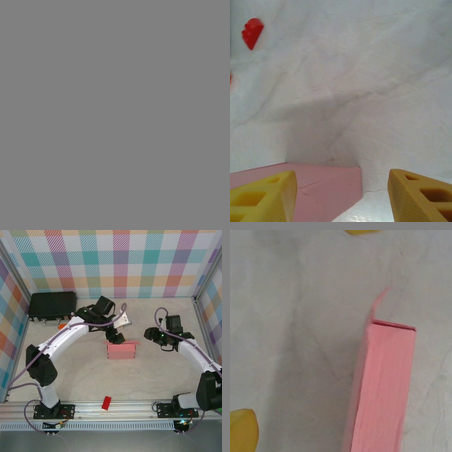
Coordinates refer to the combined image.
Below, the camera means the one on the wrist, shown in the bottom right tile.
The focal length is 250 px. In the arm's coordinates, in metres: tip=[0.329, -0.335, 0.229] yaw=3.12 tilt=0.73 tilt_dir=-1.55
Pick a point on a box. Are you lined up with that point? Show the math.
Box: at (379, 397)
Going straight down, the gripper lands at: (359, 411)
Gap right in the picture ≈ 0.016 m
Gap up in the picture ≈ 0.009 m
Picture right, in the arm's axes = (cos(yaw), sin(yaw)) = (cos(3.12), sin(3.12)) = (-1.000, 0.022)
Picture up, in the arm's axes = (-sin(yaw), cos(yaw)) = (-0.022, -1.000)
Move = gap right · picture right + gap up · picture up = 0.016 · (-1.000, 0.022) + 0.009 · (-0.022, -1.000) = (-0.016, -0.009) m
Goal = tip + move = (0.329, -0.335) + (-0.016, -0.009) = (0.313, -0.344) m
Length of the move = √((-0.016)² + (-0.009)²) = 0.018 m
Lined up (within 0.02 m)? 0.018 < 0.02, so yes
